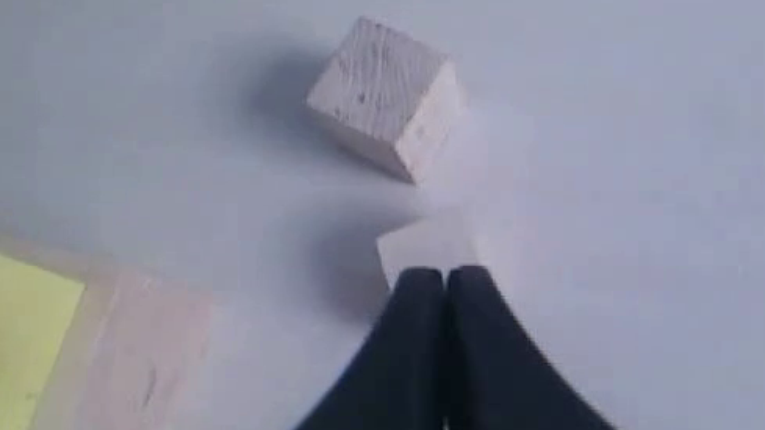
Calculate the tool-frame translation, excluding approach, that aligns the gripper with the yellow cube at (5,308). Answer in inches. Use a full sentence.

To center the yellow cube at (5,308) on the tool axis, the gripper moves 5.7 in to the left and 3.2 in down.

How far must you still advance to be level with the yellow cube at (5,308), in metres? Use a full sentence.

The along-axis distance from the fingertips to the yellow cube at (5,308) works out to 0.125 m.

